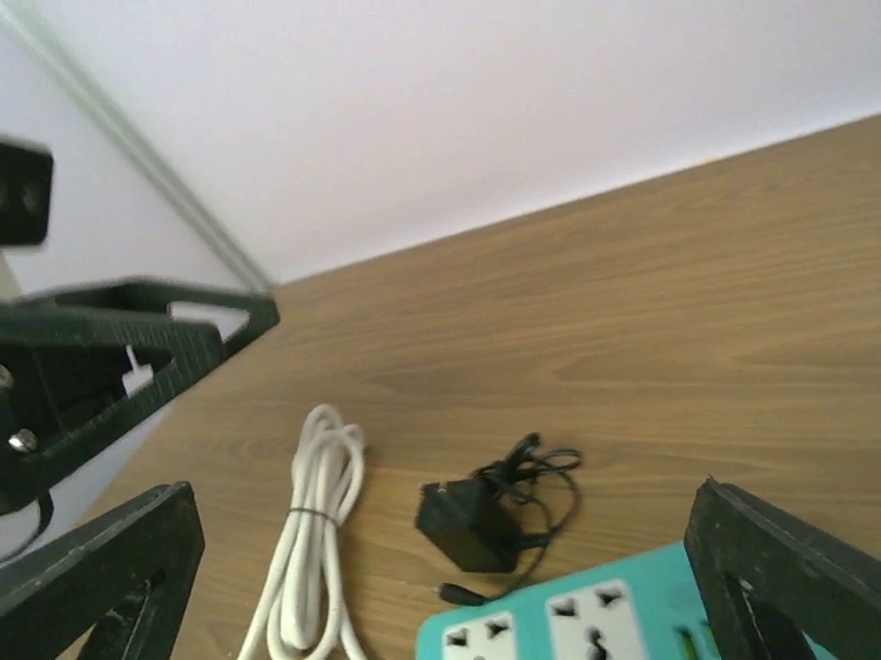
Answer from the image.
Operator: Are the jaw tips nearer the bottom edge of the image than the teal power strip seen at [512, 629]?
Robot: no
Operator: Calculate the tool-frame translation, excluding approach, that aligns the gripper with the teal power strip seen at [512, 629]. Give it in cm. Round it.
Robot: right by 3 cm, then down by 14 cm
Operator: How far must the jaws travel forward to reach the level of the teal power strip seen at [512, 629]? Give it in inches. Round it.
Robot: 3 in
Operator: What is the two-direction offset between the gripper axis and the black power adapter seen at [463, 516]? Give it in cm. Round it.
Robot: right by 1 cm, then down by 12 cm
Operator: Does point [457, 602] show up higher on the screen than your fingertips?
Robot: no
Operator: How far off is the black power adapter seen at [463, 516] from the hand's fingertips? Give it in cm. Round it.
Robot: 17 cm
